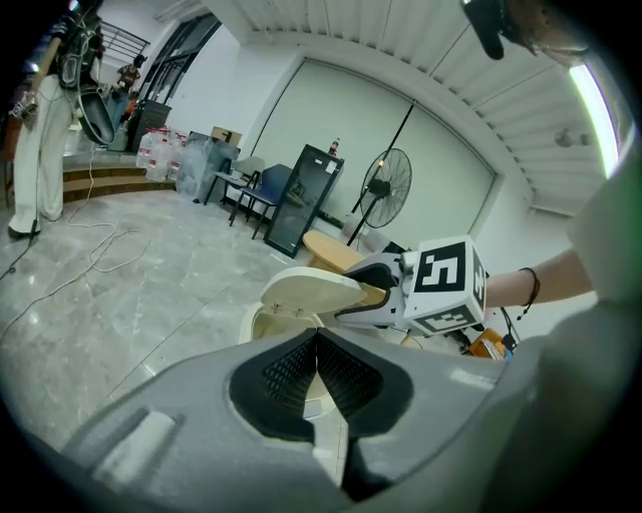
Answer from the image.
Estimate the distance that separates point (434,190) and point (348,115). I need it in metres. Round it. The straight-line distance between point (434,190) and point (348,115) is 1.6 metres.
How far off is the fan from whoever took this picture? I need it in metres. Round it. The fan sits 1.3 metres from the camera.
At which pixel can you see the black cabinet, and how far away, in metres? (301,201), 1.4 metres
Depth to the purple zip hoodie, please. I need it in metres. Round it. There isn't a purple zip hoodie in this view.
